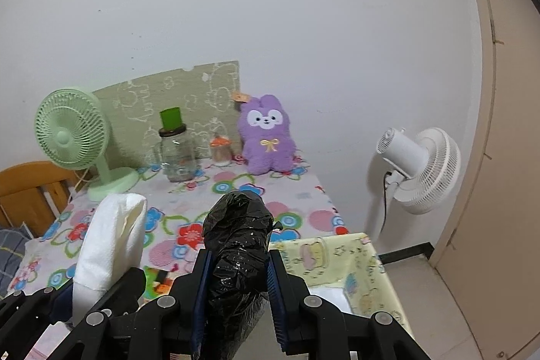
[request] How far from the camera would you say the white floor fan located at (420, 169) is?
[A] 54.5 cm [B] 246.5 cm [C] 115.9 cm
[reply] [A] 54.5 cm
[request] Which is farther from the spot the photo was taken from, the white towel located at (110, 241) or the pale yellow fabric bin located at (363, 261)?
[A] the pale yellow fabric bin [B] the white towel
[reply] [A] the pale yellow fabric bin
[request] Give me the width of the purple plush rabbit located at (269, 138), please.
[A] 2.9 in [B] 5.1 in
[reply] [B] 5.1 in
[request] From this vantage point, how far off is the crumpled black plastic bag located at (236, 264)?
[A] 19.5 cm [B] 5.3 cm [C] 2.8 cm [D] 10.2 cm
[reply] [D] 10.2 cm
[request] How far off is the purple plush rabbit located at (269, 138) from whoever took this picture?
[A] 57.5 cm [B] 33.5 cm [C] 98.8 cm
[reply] [A] 57.5 cm
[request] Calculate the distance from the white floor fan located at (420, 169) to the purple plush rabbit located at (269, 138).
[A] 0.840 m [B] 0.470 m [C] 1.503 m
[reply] [B] 0.470 m
